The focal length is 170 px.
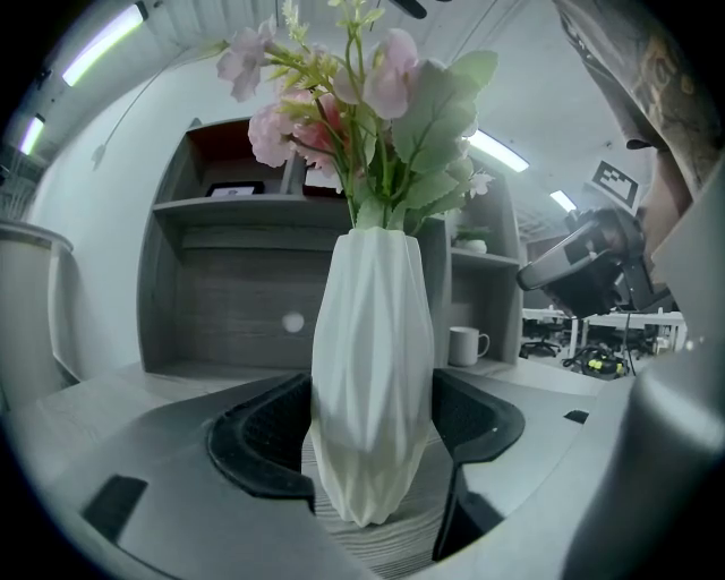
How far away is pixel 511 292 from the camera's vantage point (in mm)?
386

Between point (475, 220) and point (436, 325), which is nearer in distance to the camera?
point (436, 325)

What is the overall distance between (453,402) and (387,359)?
3.6 centimetres

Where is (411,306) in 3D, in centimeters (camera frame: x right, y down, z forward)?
(2.0, 0.8, 7.3)

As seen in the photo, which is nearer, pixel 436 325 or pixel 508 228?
pixel 436 325

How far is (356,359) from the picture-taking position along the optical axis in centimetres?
6.3

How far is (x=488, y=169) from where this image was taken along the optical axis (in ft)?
1.250

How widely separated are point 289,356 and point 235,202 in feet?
1.105

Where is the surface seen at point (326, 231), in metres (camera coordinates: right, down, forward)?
(-0.090, -0.133, 0.378)

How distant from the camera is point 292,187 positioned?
0.850 ft

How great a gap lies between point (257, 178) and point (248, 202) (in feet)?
0.642

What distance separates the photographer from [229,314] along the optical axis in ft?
1.091

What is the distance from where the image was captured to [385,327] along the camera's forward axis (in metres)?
0.066

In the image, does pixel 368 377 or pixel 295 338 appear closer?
pixel 368 377

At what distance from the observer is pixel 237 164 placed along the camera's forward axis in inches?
13.34

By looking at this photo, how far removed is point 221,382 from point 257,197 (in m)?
0.347

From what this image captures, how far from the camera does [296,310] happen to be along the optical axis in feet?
1.220

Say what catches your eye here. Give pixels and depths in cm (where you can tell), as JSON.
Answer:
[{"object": "white faceted vase", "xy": [373, 341], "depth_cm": 6.5}, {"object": "white mug", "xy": [463, 346], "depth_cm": 38.5}, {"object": "table", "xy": [391, 549]}]
